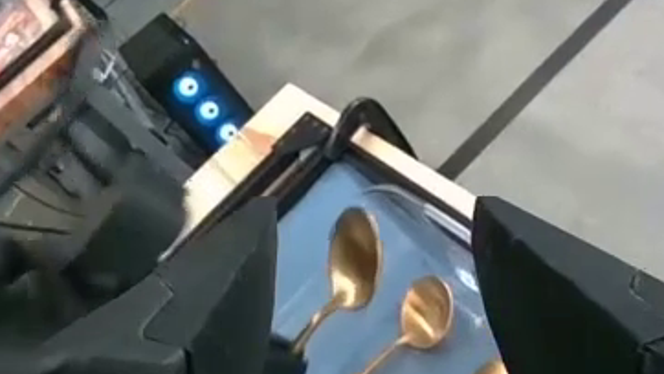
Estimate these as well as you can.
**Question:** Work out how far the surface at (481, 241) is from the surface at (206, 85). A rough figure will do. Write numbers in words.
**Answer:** Two hundred one centimetres.

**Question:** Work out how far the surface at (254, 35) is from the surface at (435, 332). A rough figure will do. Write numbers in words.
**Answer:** Two hundred fifty-seven centimetres.

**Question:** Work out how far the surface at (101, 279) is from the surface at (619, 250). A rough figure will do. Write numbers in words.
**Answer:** One hundred twenty-five centimetres.

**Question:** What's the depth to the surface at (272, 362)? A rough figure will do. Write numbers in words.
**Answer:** Thirty-one centimetres.

